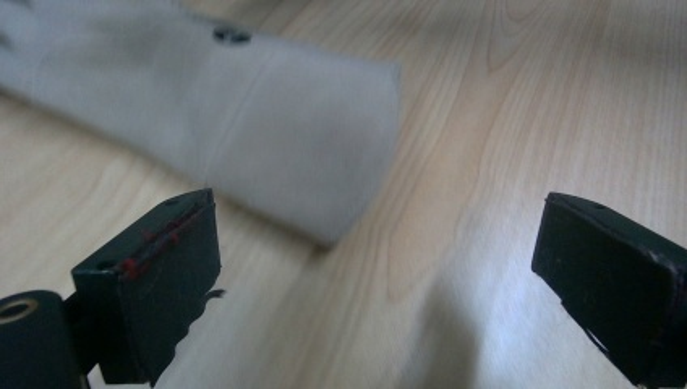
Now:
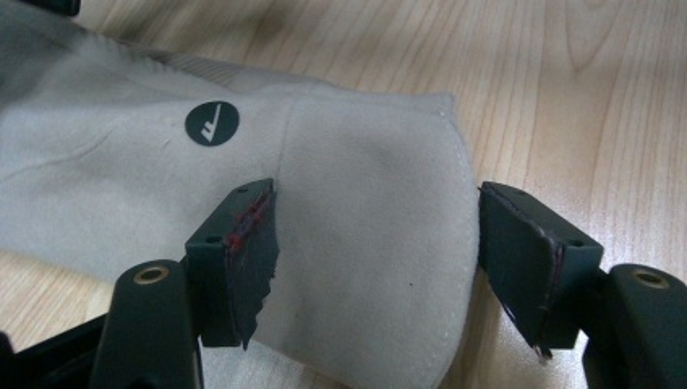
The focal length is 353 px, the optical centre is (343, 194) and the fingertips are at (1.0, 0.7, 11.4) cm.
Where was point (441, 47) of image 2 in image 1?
[407, 37]
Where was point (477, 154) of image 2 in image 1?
[406, 125]
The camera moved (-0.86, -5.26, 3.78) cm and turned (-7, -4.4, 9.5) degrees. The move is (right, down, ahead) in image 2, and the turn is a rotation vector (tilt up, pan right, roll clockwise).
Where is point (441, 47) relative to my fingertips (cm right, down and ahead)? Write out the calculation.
In image 1: (407, 37)
Lens distortion: small
Corrected for the turn = (407, 37) rotated by (7, 4.4, -9.5) degrees = (408, -32)
Disparity in y = -32 − 47 = -79 px
Pixels from centre = -32 − 194 = -226 px
Depth = (focal length × move down − pixels from centre × move ahead) ÷ disparity = (353 × (-5.26) − (-226) × 3.78) ÷ (-79) = (-1856.78 − (-854.28)) ÷ (-79) = -1002.5 ÷ (-79) = 12.7 cm
Right of the camera = (x − centre x) × depth ÷ focal length = (441 − 343) × 12.7 ÷ 353 = 3.5 cm
Down from the camera = (y − centre y) × depth ÷ focal length = (47 − 194) × 12.7 ÷ 353 = -5.3 cm
Offset = (right, down, depth) − fingertips = (3.5, -5.3, 12.7) − (1.0, 0.7, 11.4) = (2.5, -6.0, 1.3) cm
If I closed now, would that point be between the fingertips? no
